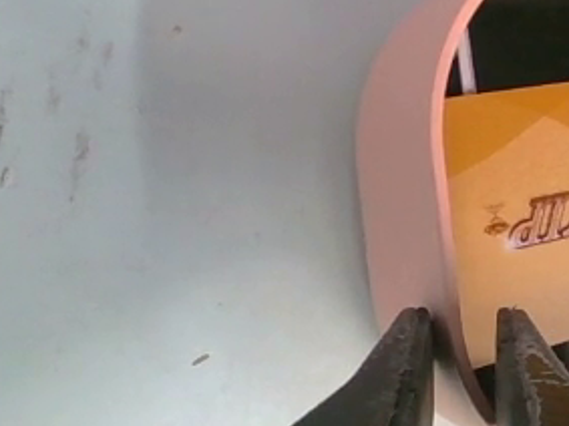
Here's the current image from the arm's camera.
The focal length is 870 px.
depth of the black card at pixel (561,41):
6.9 inches
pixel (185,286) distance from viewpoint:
6.7 inches
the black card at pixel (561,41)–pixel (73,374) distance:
4.5 inches
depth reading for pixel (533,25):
6.8 inches
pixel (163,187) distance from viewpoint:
6.6 inches
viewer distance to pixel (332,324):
7.0 inches
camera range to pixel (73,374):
6.5 inches
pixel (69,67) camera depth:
6.4 inches
